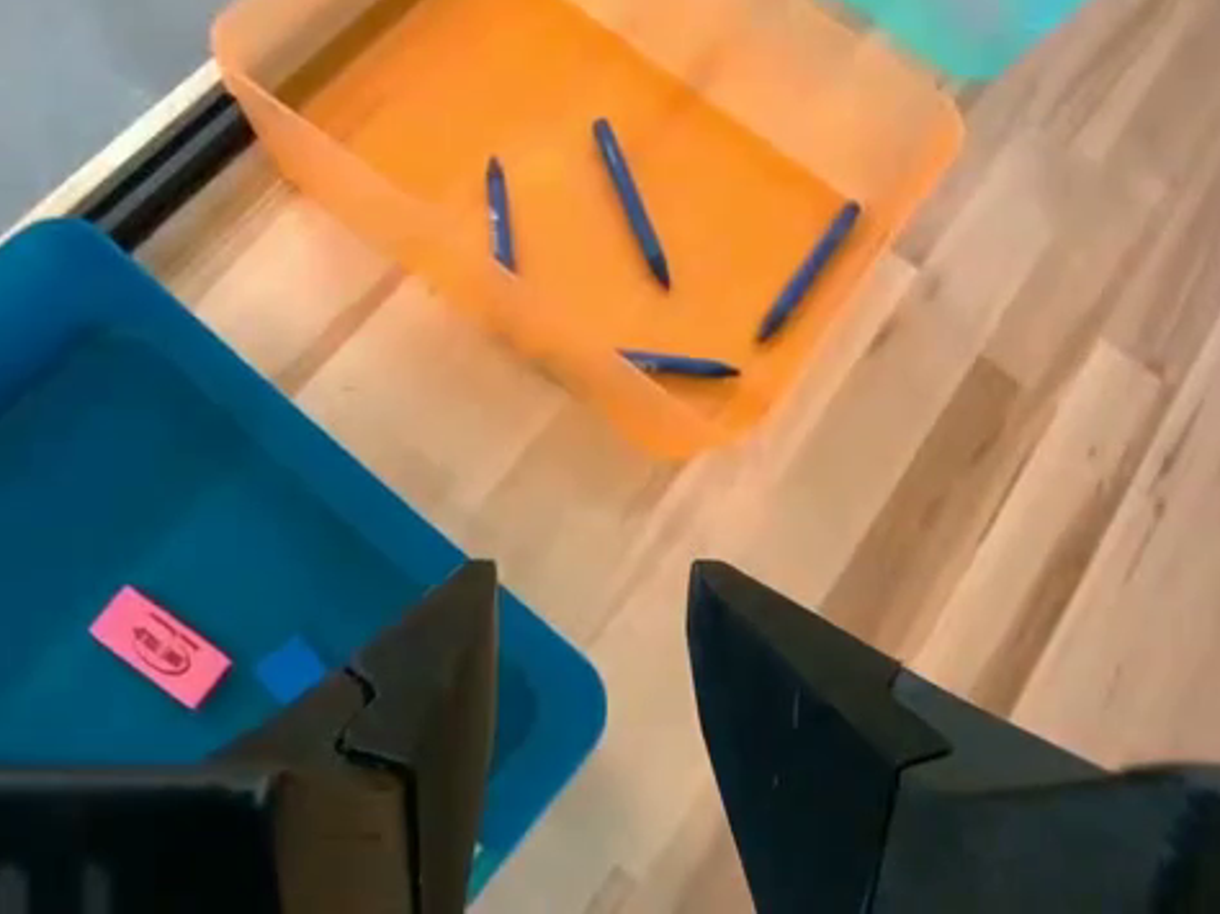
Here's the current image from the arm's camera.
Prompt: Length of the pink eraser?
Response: 51 millimetres

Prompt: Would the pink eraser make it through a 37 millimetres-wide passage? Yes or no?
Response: yes

